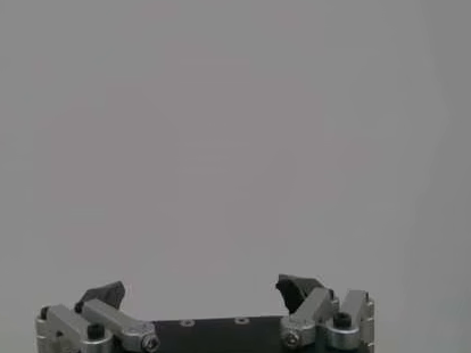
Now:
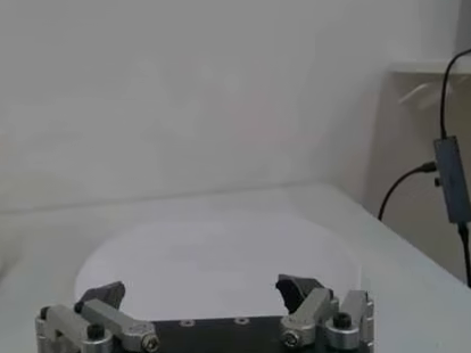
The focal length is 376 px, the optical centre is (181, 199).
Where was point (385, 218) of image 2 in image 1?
out of view
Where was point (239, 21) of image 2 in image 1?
[343, 152]
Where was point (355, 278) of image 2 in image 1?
out of view
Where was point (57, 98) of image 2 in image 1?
[92, 270]
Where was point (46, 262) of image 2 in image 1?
out of view
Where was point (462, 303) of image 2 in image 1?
out of view
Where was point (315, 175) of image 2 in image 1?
out of view
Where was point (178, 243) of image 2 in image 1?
out of view
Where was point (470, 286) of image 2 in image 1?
out of view
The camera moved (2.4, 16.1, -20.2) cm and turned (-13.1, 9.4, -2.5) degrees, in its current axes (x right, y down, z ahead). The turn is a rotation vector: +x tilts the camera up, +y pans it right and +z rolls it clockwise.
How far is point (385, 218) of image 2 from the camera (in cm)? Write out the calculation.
Same point in image 1: out of view, so can't triangulate
Estimated depth ≈ 82.7 cm
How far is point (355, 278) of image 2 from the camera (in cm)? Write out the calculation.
Same point in image 1: out of view, so can't triangulate
Estimated depth ≈ 41.1 cm
